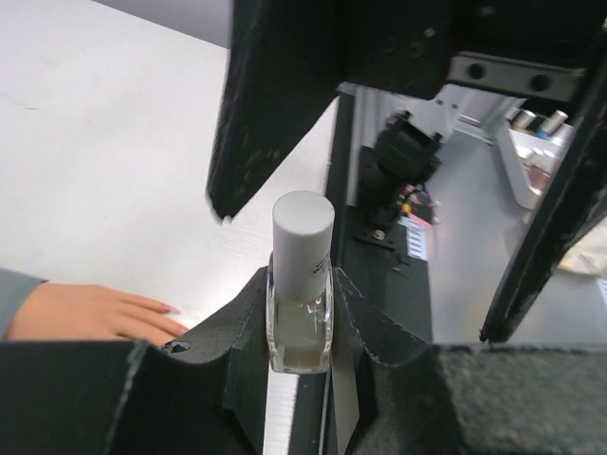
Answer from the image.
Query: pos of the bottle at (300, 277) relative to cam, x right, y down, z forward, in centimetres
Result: (-0.1, 1.2, 10.0)
